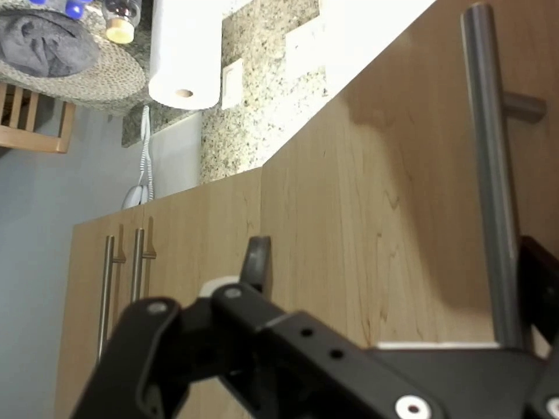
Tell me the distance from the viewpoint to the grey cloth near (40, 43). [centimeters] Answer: 98.7 cm
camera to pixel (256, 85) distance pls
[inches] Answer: 40.2 in
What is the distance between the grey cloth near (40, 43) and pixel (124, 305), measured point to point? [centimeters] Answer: 67.4 cm
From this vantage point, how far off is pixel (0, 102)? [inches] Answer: 59.1 in
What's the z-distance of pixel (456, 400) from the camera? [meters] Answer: 0.079 m
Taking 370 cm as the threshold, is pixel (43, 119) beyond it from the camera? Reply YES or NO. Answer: NO
